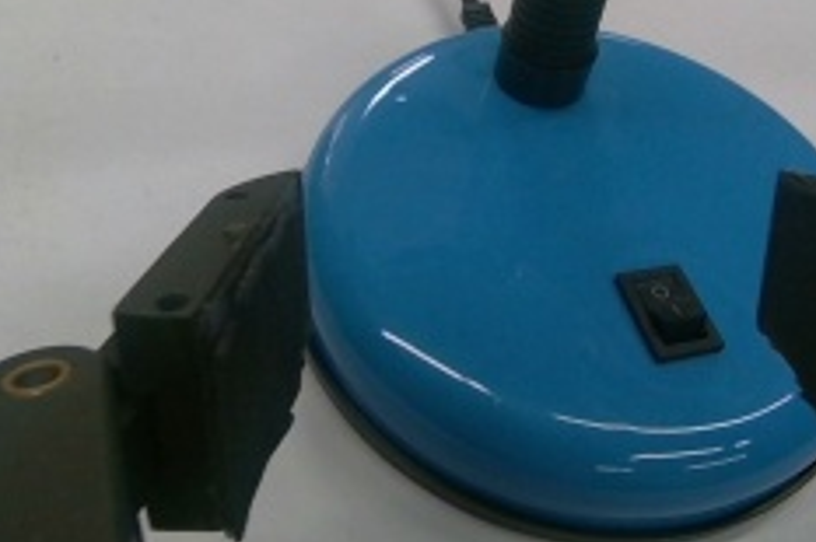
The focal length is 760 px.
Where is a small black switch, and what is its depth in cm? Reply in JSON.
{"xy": [667, 309], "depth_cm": 15.5}
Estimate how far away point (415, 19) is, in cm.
25.5
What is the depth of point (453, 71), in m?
0.200
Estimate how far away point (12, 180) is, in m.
0.192
